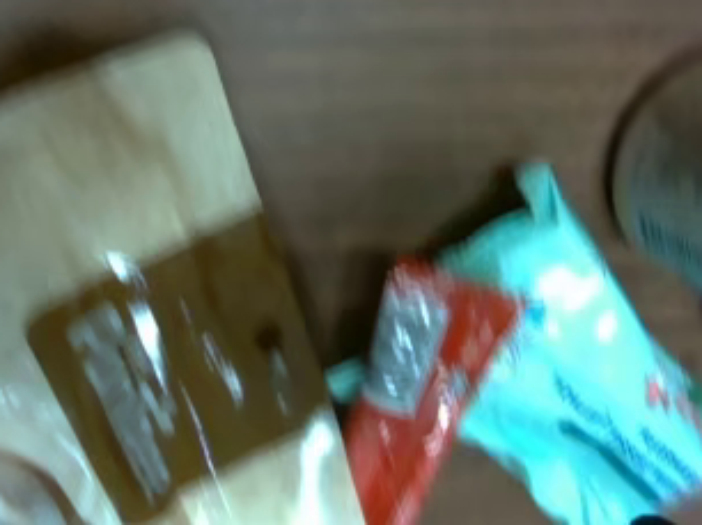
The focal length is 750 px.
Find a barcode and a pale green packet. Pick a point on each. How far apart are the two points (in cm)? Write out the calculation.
Barcode: pixel (414, 312), depth ~ 18.3 cm
Pale green packet: pixel (593, 416), depth ~ 20.1 cm
Difference across the image ~ 6.0 cm
Depth difference = 20.1 - 18.3 = 1.8 cm
Total distance = sqrt(difference across the image**2 + depth difference**2) = sqrt(6.0**2 + 1.8**2) = 6.3 cm
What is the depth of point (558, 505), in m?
0.235
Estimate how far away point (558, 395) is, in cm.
20.0
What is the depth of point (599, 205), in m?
0.213
